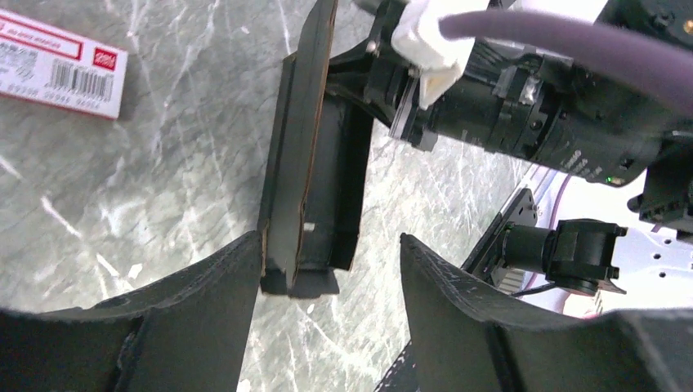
- Is the barcode card seen at (x=61, y=69) less than 8 cm from where the fingers end? Answer in JSON.
- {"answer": false}
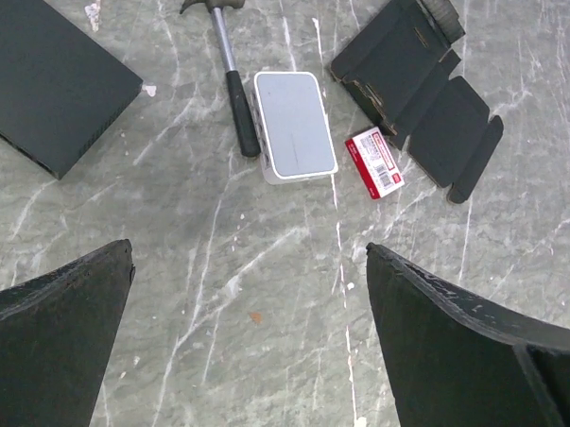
- Is the small red-and-white carton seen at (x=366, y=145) less than 18 cm from where the fingers end? Answer in JSON.
- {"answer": false}
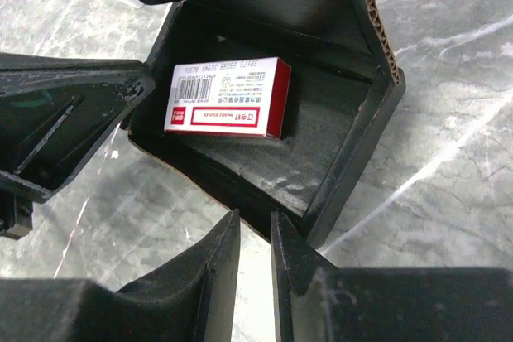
- Is the box seen at (x=228, y=94) less than 4 cm from where the fingers end? Answer in JSON.
- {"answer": false}
